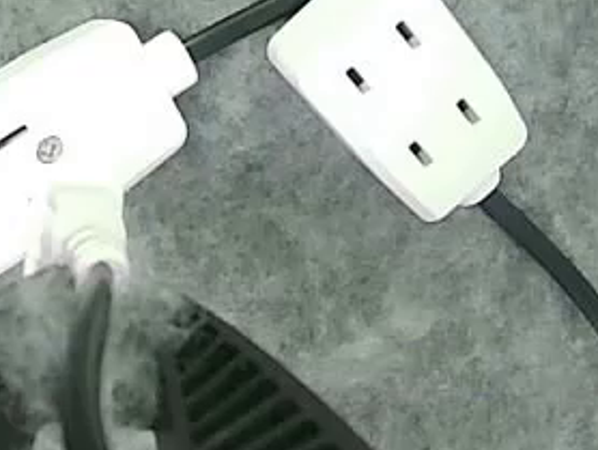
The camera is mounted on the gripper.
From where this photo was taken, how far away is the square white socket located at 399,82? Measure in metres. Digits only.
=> 0.182
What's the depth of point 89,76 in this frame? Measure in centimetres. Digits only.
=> 16.9
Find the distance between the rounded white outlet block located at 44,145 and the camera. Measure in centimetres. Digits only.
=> 16.9
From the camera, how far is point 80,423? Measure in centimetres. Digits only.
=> 10.6
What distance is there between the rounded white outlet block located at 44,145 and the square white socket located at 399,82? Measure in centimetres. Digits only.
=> 6.6
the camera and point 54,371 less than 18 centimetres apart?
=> yes
